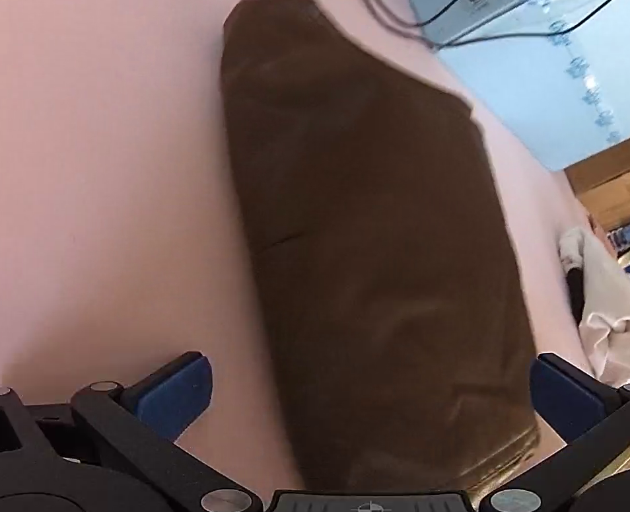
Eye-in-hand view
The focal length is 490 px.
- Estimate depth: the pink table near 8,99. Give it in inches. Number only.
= 5.4
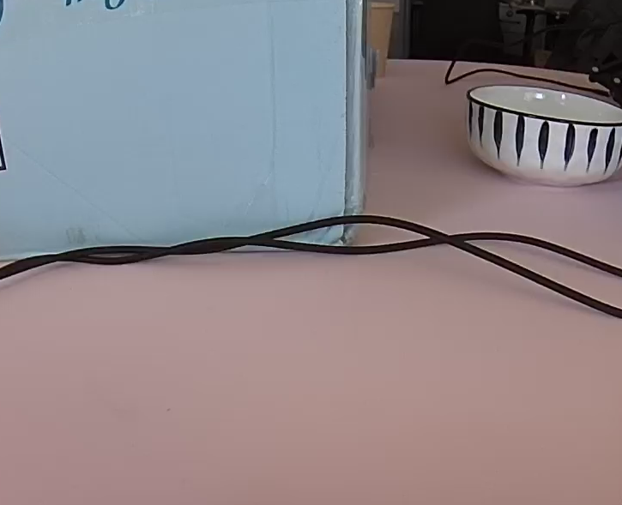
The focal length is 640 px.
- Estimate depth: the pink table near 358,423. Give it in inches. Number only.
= 7.6
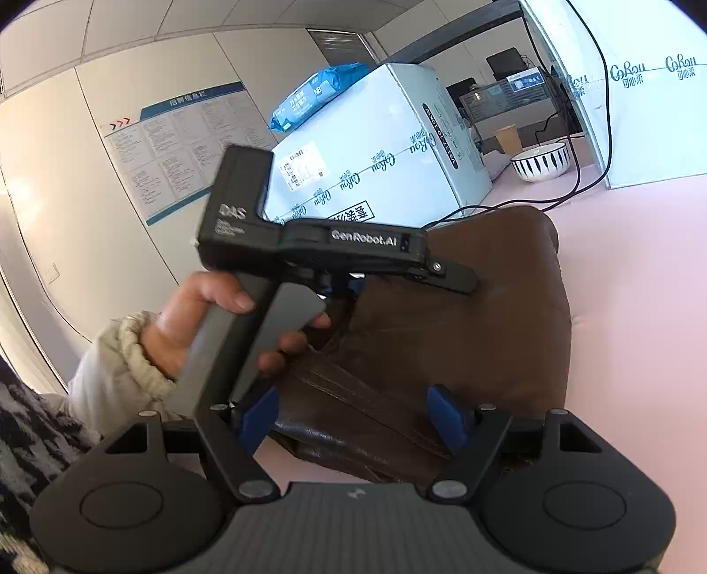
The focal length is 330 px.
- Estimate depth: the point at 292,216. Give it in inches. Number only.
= 28.9
